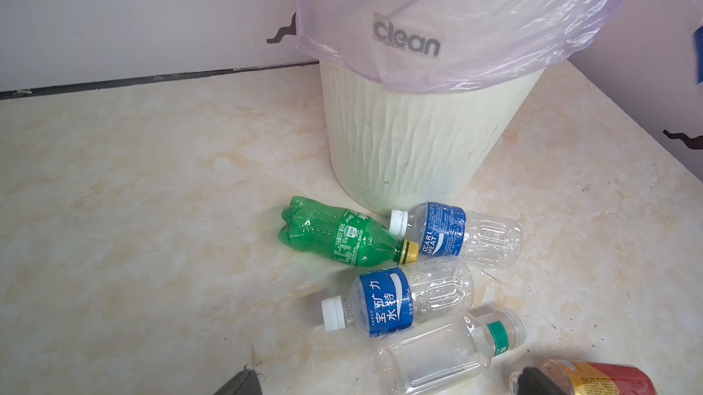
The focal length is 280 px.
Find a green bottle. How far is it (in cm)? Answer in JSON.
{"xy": [337, 232], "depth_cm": 31.2}
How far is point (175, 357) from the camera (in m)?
0.282
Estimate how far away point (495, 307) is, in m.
0.358
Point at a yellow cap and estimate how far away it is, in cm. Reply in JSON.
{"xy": [411, 248], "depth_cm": 32.9}
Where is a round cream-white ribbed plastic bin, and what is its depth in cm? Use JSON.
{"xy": [411, 144], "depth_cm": 27.8}
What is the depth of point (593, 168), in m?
0.516
